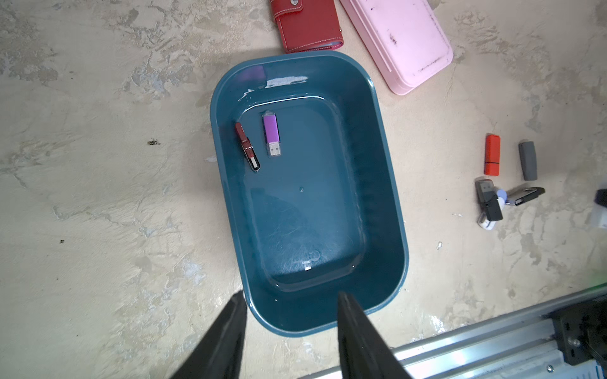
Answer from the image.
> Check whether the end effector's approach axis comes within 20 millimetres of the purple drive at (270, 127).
no
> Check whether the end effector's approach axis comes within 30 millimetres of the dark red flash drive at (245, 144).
no
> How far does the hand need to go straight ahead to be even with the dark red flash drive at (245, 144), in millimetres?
169 millimetres
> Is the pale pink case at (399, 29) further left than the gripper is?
no
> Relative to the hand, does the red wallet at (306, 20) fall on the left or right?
right
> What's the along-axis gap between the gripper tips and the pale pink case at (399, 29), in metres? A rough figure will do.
0.25 metres
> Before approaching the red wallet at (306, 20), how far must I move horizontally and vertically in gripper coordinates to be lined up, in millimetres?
right: 13 millimetres / up: 138 millimetres
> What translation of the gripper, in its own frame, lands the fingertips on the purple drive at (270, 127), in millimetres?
left: 30 millimetres / up: 31 millimetres / forward: 193 millimetres
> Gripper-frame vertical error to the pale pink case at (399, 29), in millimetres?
up: 130 millimetres
